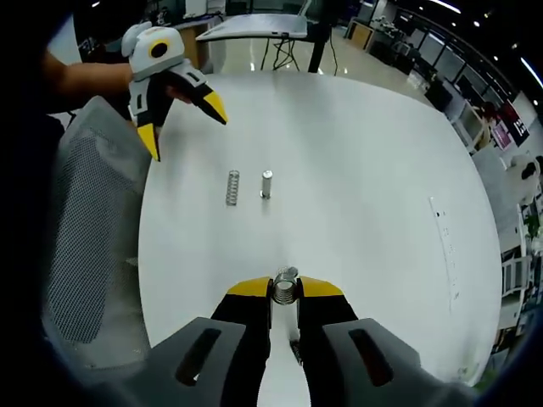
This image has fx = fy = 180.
Along the camera's viewing axis, the surface at (246, 56) is 75.1 inches out.
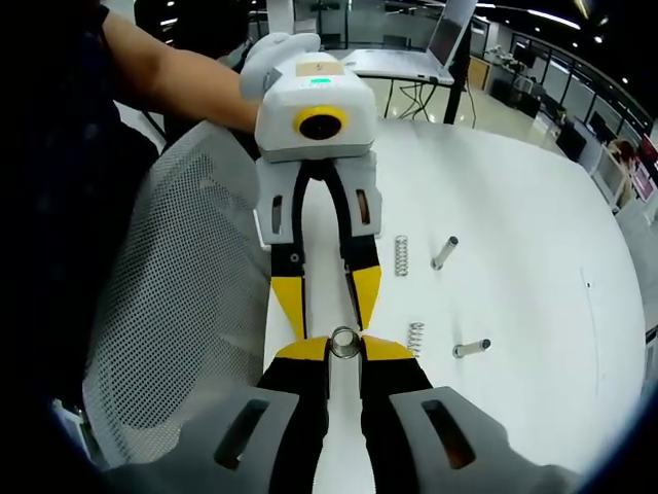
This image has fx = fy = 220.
Along the camera's viewing axis, the surface at (333, 423) is 6.5 inches out.
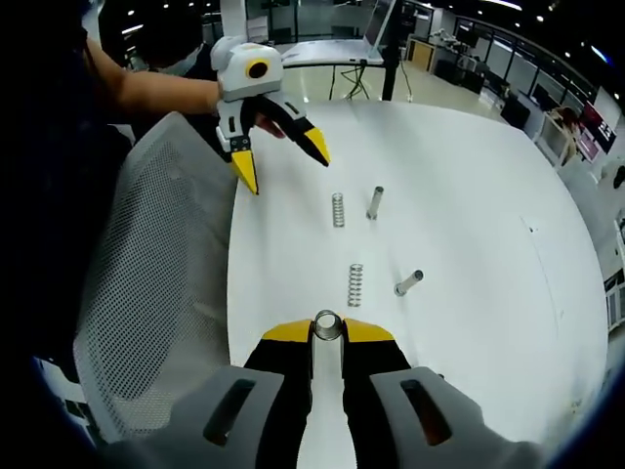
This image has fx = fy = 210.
Along the camera's viewing axis, the surface at (192, 149) is 10.3 inches out.
